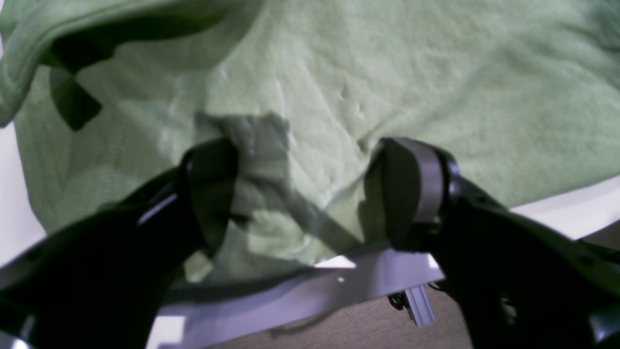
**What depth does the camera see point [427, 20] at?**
Estimated at 4 inches.

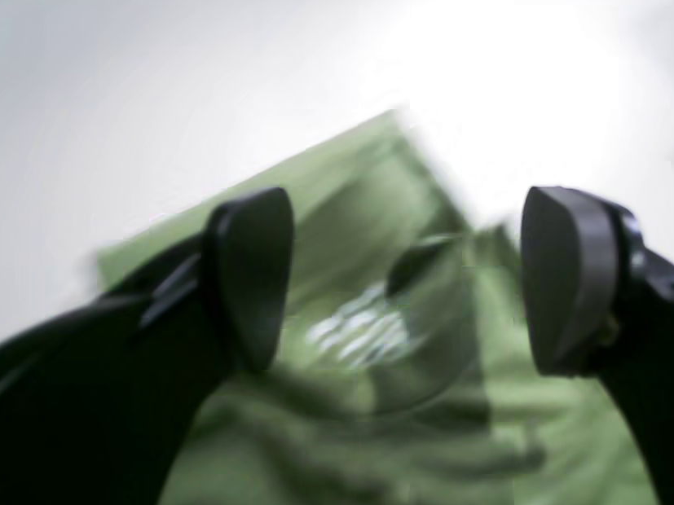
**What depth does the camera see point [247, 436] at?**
Estimated at 7 inches.

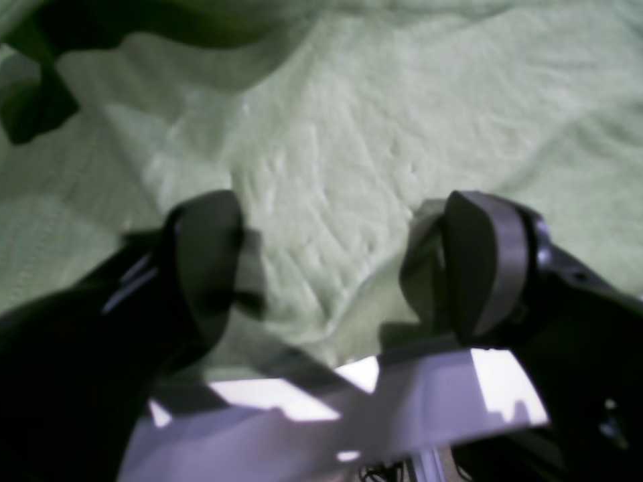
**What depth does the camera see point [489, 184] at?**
Estimated at 5 inches.

